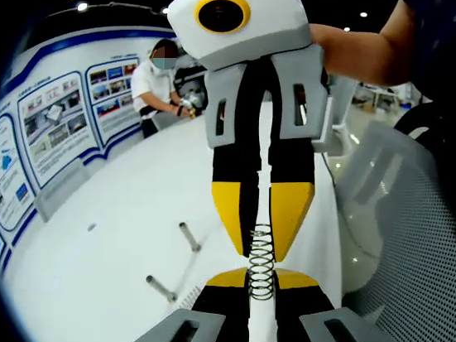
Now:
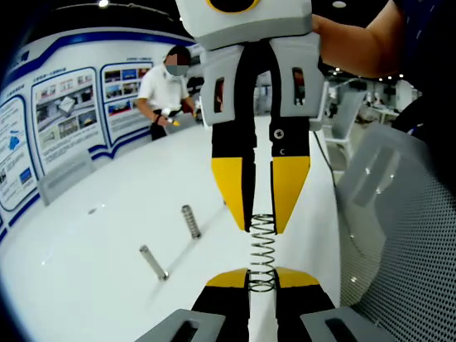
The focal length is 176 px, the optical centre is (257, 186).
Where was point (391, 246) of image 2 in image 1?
[390, 256]
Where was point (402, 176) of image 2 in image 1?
[404, 184]
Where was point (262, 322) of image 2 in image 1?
[268, 334]
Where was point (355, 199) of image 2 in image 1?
[355, 197]
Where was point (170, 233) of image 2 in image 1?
[172, 247]
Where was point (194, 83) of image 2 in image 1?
[182, 74]
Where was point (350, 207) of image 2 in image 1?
[350, 209]
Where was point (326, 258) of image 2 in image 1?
[326, 268]
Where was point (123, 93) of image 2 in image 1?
[111, 92]
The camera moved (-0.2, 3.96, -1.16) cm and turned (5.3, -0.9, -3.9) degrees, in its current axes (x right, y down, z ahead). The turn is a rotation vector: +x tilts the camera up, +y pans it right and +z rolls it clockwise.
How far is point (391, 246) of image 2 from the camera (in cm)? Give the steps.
Same point in image 1: (390, 256)
Lens distortion: too large to triangulate
Estimated depth ≈ 15.9 cm
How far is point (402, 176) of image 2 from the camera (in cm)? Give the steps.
Same point in image 1: (404, 184)
Lens distortion: too large to triangulate
Estimated depth ≈ 17.9 cm
